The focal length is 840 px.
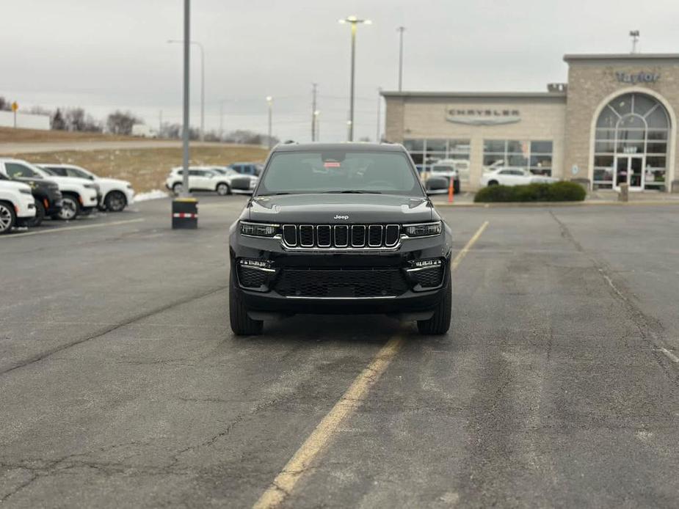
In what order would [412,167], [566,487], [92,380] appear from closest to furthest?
[566,487] → [92,380] → [412,167]

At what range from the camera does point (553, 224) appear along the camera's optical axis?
24.8 meters

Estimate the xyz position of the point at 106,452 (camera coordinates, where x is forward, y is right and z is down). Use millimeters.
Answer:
(4578, -1277, 1082)

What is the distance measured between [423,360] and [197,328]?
2559 mm

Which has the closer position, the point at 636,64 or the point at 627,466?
the point at 627,466

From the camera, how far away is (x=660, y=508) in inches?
150

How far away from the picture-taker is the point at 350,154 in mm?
8797

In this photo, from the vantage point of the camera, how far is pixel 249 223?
7176mm

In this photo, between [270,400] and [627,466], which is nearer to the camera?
[627,466]

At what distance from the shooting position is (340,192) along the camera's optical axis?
26.5 ft

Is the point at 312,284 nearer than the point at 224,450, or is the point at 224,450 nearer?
the point at 224,450

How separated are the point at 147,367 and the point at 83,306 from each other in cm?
345

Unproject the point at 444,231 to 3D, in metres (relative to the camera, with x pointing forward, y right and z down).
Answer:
(7.41, 0.93, -0.20)

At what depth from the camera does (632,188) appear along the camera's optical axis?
5534cm

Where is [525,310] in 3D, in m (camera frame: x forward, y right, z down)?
(9.45, 2.11, 0.63)

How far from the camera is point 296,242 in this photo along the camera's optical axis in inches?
275

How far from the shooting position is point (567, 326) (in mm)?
8508

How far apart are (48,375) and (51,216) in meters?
19.6

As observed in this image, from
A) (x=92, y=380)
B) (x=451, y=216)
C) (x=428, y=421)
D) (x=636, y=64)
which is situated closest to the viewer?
(x=428, y=421)

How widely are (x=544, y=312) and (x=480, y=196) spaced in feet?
97.0

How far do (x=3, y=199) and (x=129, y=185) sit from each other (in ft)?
37.7

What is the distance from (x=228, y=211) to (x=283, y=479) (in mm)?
28424

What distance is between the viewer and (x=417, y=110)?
2265 inches
